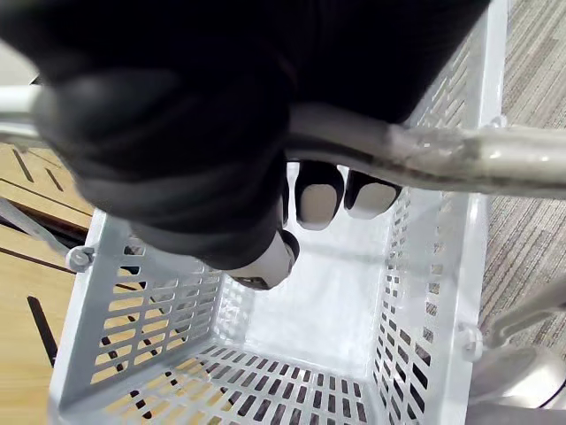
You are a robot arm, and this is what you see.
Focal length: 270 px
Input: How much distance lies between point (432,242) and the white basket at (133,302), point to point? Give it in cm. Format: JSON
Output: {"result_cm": 23.4}
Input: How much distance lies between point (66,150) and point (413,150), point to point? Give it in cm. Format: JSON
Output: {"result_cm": 7.4}
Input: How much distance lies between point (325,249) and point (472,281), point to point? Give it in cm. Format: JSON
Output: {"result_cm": 20.1}
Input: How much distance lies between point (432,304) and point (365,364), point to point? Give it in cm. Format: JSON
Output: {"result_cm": 19.0}
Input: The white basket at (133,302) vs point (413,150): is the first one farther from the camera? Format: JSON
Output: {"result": true}
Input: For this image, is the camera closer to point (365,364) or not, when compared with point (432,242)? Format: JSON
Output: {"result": false}
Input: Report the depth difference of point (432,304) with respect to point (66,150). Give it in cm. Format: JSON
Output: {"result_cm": 11.2}
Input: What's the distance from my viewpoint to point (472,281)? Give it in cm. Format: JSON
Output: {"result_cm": 13.7}
